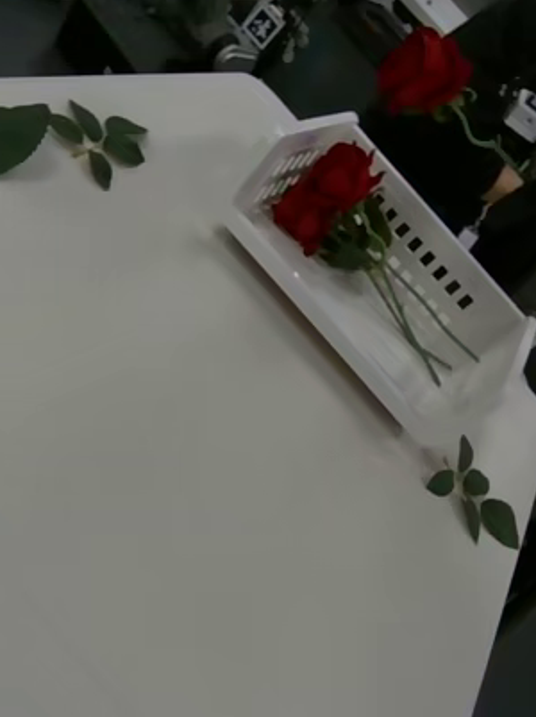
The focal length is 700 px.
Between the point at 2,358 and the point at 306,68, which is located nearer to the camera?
the point at 2,358

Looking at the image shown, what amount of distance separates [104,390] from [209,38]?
83.75 inches

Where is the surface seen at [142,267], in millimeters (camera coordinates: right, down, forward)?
(-117, -83, 653)

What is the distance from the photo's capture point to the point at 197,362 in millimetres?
623

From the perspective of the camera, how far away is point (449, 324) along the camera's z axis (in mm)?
960

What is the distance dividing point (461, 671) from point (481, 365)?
40.3 cm

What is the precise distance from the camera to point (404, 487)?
28.31 inches

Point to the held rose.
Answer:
[422,67]

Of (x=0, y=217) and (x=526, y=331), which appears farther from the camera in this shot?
(x=526, y=331)

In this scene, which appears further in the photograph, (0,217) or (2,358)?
(0,217)

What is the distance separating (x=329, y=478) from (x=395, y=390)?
0.485 ft

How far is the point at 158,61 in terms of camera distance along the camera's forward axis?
233.3 centimetres

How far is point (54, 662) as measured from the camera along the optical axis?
377 millimetres

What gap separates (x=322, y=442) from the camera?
0.673 meters

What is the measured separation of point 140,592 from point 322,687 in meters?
0.158

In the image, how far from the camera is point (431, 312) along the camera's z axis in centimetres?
96.6

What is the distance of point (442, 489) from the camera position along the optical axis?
75.7cm

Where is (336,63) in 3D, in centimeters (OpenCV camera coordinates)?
(37.9, -164.5, 410.8)
